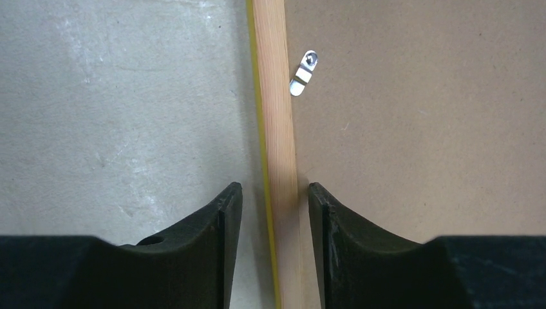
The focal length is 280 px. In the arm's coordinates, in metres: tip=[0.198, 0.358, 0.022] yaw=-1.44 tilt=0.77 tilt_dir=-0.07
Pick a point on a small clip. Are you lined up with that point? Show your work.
Small clip: at (310, 59)
Where the gripper would land if lowered vertically: (275, 187)
Error right in the image: about 0.019 m
Error up in the image: about 0.067 m
Image right, in the arm's axes = (cos(yaw), sin(yaw)) = (cos(-1.44), sin(-1.44)) = (0.130, -0.991)
Image up, in the arm's axes = (-sin(yaw), cos(yaw)) = (0.991, 0.130)
Move = error right * image right + error up * image up = 0.019 * (0.130, -0.991) + 0.067 * (0.991, 0.130) = (0.069, -0.010) m
Goal = tip + move = (0.198, 0.358) + (0.069, -0.010) = (0.267, 0.348) m
Distance to move = sqrt(0.069^2 + (-0.010)^2) = 0.070 m
Lined up (within 0.02 m)? 0.070 >= 0.02, so no
